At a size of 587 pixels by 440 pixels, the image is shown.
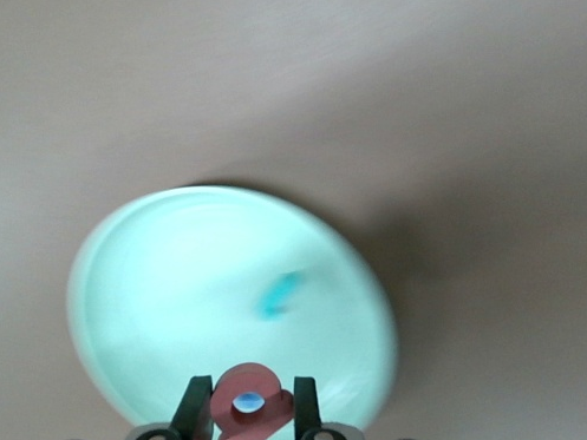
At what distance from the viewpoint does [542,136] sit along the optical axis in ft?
0.764

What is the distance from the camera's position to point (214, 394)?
14.8 cm

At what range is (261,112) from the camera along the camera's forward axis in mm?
250

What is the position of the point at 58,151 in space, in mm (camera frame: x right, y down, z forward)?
(-145, -42, 277)

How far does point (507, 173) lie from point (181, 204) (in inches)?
6.99

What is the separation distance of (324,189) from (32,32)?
0.617 ft

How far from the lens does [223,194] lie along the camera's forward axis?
0.819 feet

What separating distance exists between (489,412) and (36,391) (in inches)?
13.12

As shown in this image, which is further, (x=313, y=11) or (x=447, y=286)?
(x=447, y=286)

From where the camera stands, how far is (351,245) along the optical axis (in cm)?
26.7

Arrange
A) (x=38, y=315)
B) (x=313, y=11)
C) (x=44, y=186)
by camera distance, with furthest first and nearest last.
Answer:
(x=38, y=315) > (x=44, y=186) > (x=313, y=11)

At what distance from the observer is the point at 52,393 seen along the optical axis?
0.348 meters

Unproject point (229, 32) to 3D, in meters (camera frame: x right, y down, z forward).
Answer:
(-0.033, -0.098, 0.239)

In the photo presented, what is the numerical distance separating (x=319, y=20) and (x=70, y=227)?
7.90 inches

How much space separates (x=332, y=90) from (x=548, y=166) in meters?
0.118

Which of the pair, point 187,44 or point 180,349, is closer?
point 187,44

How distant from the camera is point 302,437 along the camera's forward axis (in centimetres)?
11.8

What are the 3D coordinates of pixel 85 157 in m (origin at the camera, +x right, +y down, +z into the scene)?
(-0.127, -0.038, 0.276)

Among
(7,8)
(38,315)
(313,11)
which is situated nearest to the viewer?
(313,11)

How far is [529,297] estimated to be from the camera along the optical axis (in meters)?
0.261

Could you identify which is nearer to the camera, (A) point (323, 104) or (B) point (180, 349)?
(A) point (323, 104)

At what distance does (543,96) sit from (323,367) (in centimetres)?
19.7

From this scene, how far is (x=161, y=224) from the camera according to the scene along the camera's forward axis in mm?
271
